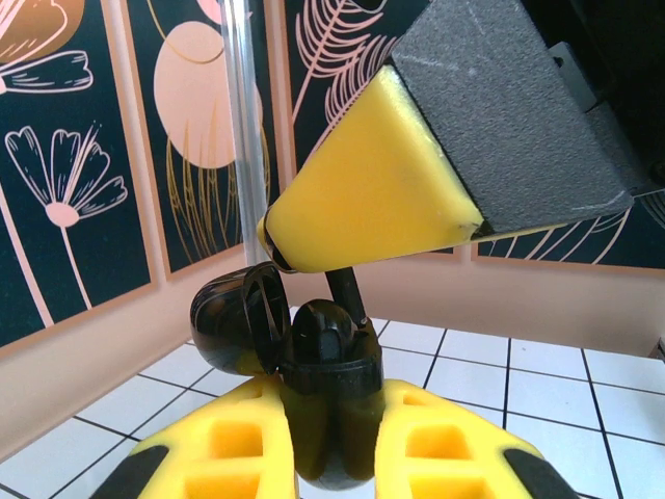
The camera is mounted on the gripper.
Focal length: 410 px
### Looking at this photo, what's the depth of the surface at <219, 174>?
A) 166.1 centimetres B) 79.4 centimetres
B)

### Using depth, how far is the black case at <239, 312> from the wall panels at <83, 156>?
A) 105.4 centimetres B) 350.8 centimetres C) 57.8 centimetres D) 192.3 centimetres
C)

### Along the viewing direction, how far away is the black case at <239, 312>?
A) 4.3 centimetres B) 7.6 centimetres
B)

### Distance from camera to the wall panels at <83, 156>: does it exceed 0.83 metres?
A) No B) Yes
A)

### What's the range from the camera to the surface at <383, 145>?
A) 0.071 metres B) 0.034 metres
A)

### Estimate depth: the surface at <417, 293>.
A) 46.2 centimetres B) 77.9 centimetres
B)

